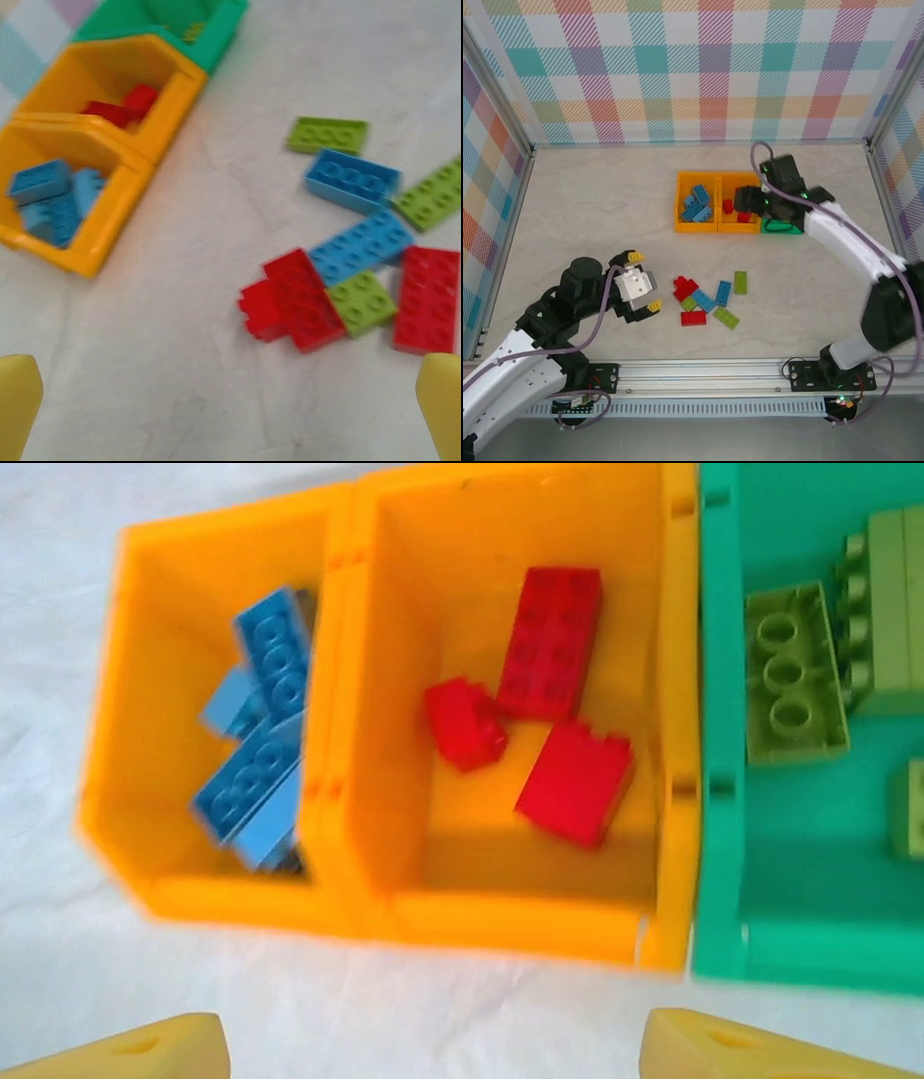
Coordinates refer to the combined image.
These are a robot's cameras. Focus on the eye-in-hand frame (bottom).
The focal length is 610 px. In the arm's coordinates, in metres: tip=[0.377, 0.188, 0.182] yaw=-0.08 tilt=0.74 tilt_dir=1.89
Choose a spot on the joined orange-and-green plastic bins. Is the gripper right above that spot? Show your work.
Joined orange-and-green plastic bins: at (382, 904)
Spot straight below the gripper: (572, 980)
Offset right in the image ≈ -0.064 m
Offset up in the image ≈ 0.030 m
Image right, in the arm's axes = (cos(yaw), sin(yaw)) = (cos(-0.08), sin(-0.08)) = (0.997, -0.080)
Image up, in the arm's axes = (-sin(yaw), cos(yaw)) = (0.080, 0.997)
Move = offset right * image right + offset up * image up = -0.064 * (0.997, -0.080) + 0.030 * (0.080, 0.997) = (-0.061, 0.035) m
Target = tip + move = (0.377, 0.188) + (-0.061, 0.035) = (0.316, 0.223) m
Distance to move = sqrt((-0.061)^2 + 0.035^2) = 0.070 m
Lined up (within 0.02 m)? 0.070 >= 0.02, so no
